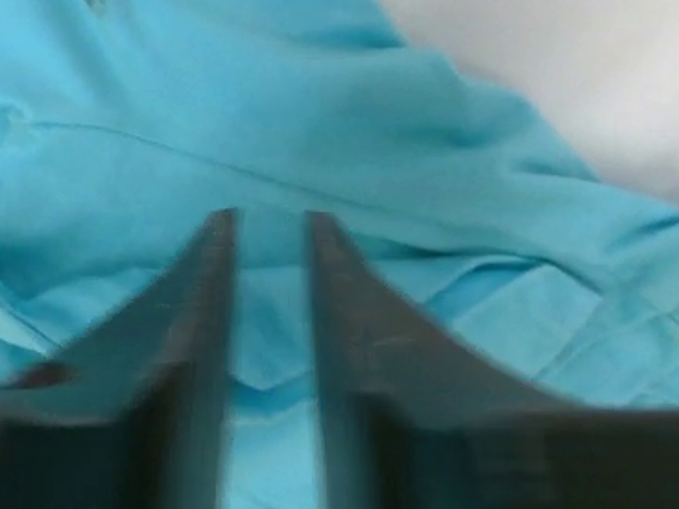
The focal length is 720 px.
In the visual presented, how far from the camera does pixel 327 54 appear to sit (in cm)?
18.3

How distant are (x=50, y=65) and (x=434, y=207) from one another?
0.103m

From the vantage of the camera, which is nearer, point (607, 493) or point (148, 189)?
point (607, 493)

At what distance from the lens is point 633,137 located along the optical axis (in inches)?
8.88

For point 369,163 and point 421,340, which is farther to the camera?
point 369,163

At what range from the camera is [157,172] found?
18.3 centimetres

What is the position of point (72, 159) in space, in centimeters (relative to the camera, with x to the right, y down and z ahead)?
(-6.8, -2.4, 17.7)

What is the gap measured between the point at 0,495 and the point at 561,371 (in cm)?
20.1

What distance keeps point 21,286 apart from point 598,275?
0.155m

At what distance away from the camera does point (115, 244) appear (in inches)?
7.29

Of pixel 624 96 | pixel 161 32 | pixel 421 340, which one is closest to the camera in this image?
pixel 421 340

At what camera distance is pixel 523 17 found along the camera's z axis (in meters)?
0.213

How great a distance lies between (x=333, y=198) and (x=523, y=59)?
0.074 metres

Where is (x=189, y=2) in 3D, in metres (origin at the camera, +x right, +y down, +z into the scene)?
(-0.038, -0.064, 0.178)

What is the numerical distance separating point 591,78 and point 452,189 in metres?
0.066

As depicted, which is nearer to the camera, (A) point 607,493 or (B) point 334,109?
(A) point 607,493

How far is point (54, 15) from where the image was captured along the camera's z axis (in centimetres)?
17.0

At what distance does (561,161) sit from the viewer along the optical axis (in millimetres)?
195

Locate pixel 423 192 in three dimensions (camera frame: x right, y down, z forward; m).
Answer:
(0.021, -0.016, 0.187)

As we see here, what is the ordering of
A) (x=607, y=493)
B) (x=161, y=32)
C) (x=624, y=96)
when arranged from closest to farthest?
(x=607, y=493) → (x=161, y=32) → (x=624, y=96)

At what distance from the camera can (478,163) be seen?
0.186 metres

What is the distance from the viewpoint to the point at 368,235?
19.5 cm
